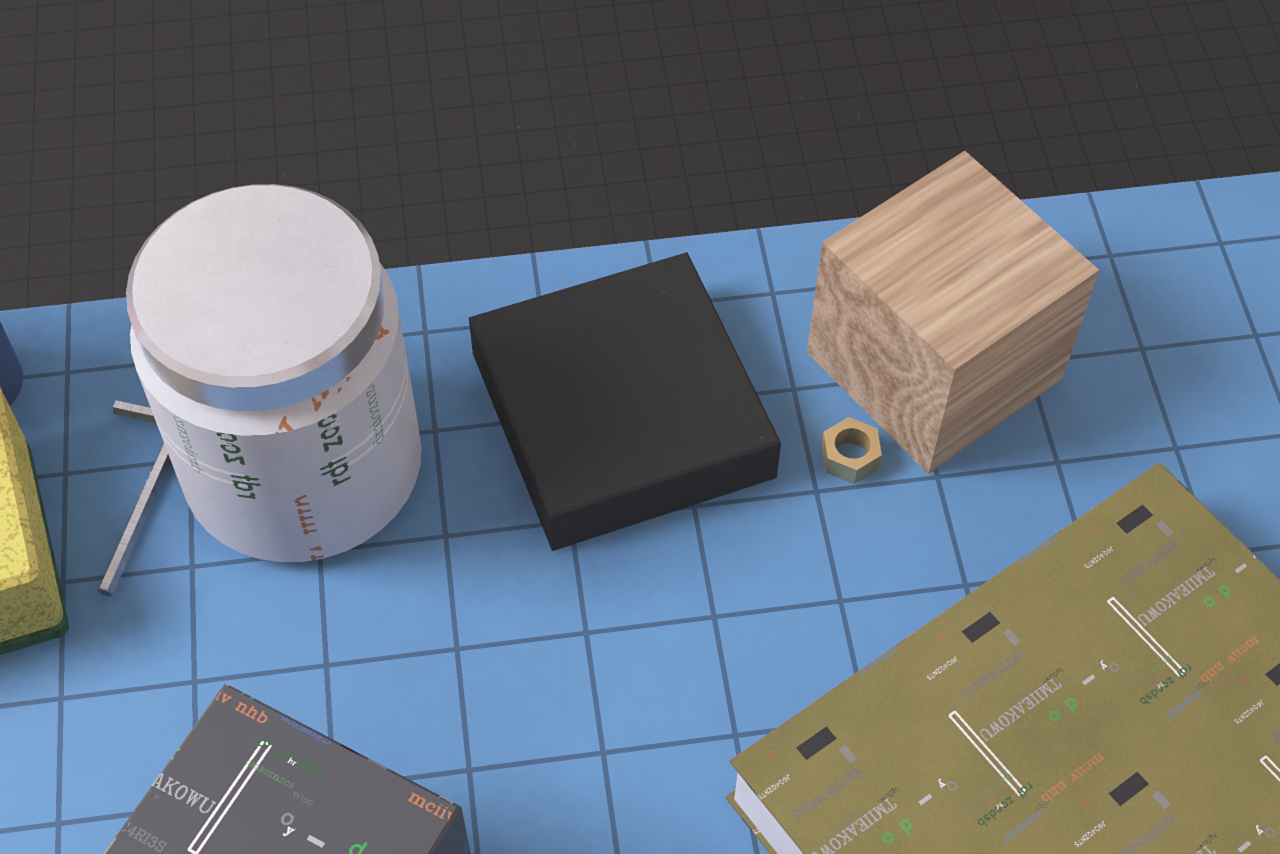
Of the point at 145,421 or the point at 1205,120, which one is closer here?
the point at 145,421

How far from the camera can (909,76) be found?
1.77 meters

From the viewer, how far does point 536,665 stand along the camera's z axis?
54.3 cm

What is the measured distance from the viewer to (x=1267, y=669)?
0.52 metres

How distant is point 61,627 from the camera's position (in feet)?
1.78

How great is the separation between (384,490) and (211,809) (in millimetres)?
131

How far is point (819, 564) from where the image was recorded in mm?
561

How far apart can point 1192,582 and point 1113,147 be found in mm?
1263

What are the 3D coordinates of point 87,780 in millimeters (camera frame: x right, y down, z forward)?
(-150, 96, 524)

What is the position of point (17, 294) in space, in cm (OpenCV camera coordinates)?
(-52.6, -11.2, 163.5)

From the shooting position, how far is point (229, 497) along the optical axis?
0.53 meters

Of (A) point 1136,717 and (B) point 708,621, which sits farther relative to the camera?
(B) point 708,621

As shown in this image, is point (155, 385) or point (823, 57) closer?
point (155, 385)

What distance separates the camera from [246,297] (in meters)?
0.49

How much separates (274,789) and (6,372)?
0.659ft

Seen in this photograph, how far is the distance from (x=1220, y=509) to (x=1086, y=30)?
51.85 inches

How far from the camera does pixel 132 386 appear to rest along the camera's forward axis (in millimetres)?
593

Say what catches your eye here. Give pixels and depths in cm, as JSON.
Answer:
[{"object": "nut", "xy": [853, 436], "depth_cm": 58.0}, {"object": "jar", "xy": [276, 370], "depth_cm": 48.3}]
